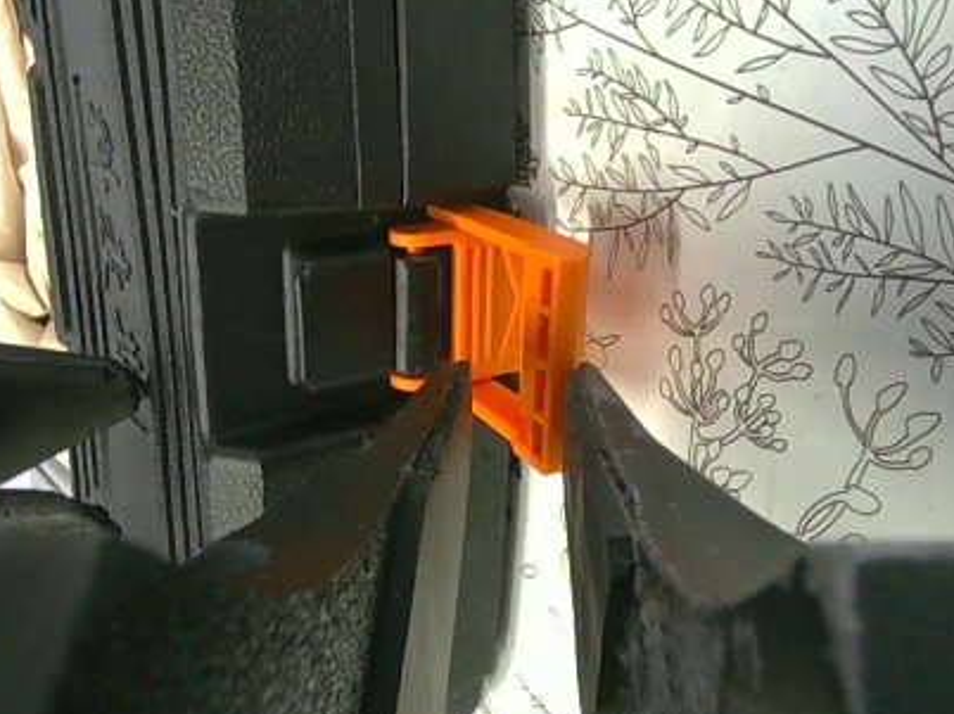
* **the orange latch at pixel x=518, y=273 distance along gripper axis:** 1.7 cm.
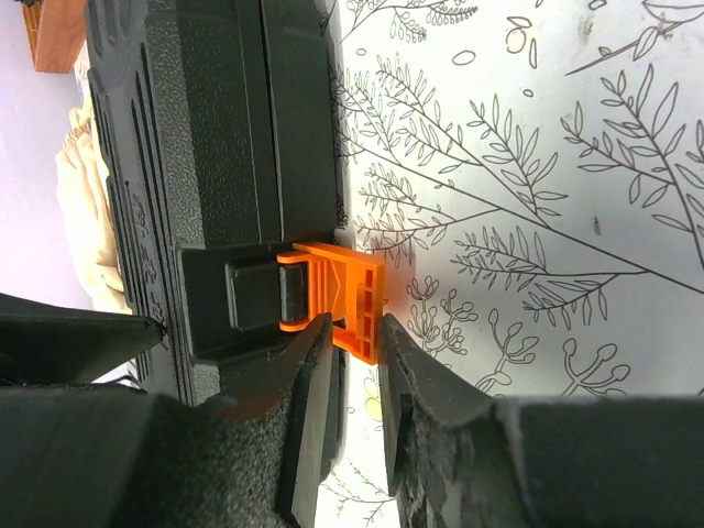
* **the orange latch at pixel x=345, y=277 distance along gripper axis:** 1.5 cm.
